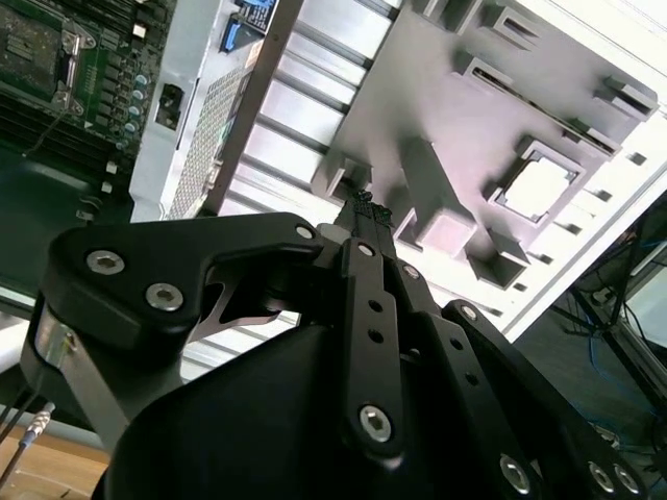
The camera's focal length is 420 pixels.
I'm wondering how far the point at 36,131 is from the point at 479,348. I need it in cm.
about 39.0 cm
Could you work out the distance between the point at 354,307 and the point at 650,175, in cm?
about 40.5 cm
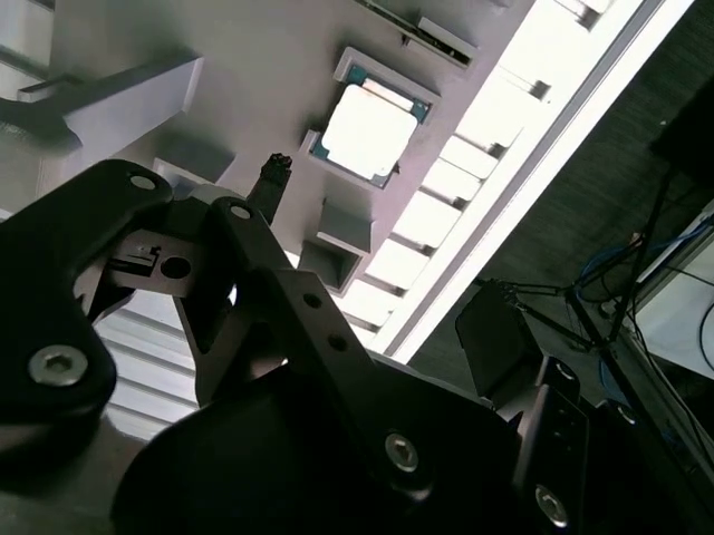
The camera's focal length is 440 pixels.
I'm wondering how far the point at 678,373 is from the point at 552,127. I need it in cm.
about 158.6 cm
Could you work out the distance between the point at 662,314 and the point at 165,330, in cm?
about 130.5 cm
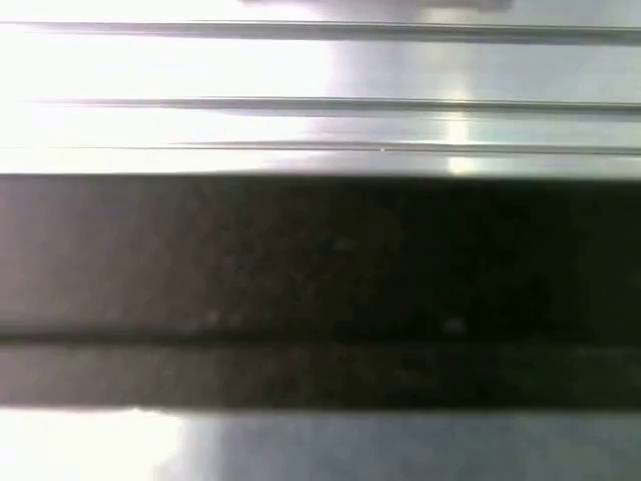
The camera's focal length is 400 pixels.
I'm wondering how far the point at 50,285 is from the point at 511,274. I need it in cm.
about 22.8 cm
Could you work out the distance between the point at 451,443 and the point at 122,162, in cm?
about 20.0 cm
